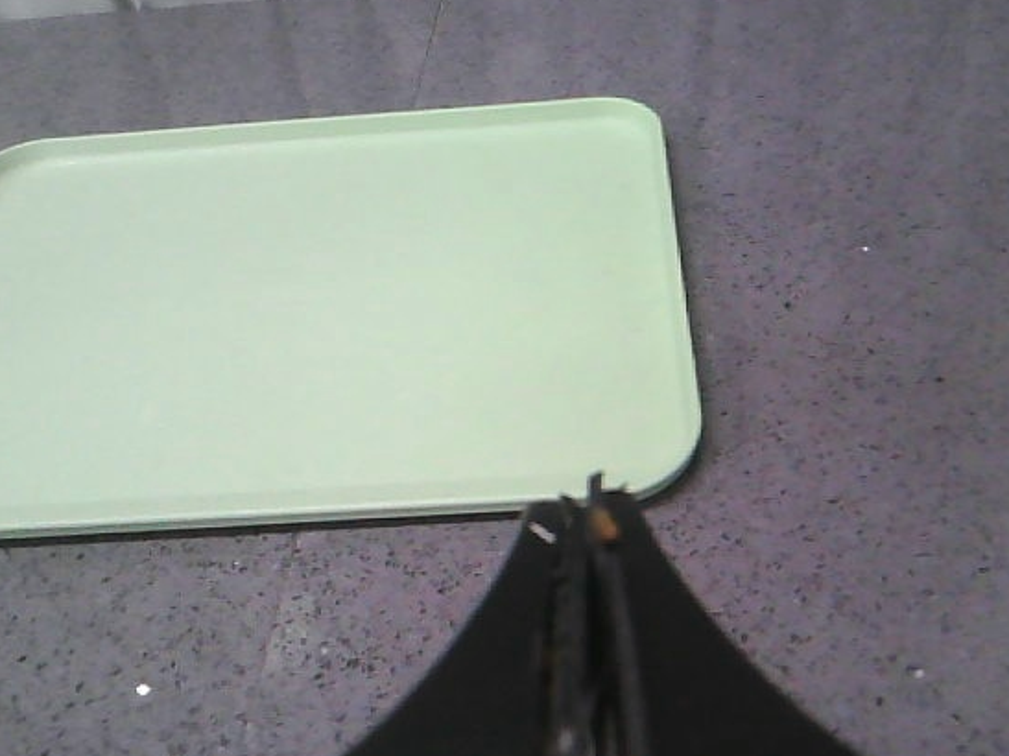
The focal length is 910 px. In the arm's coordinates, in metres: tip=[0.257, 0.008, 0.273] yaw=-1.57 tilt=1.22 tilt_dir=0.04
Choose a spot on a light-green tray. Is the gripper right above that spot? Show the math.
Light-green tray: pixel (332, 316)
Where the gripper would land: below the image
Error right in the image ≈ -0.124 m
Error up in the image ≈ 0.236 m
Image right, in the arm's axes = (cos(yaw), sin(yaw)) = (cos(-1.57), sin(-1.57)) = (0.001, -1.000)
Image up, in the arm's axes = (-sin(yaw), cos(yaw)) = (1.000, 0.001)
Move = error right · image right + error up · image up = -0.124 · (0.001, -1.000) + 0.236 · (1.000, 0.001) = (0.236, 0.124) m
Target = tip + move = (0.257, 0.008) + (0.236, 0.124) = (0.493, 0.132) m
Length of the move = √(0.236² + 0.124²) = 0.267 m
Lined up (within 0.02 m)? 0.267 ≥ 0.02, so no
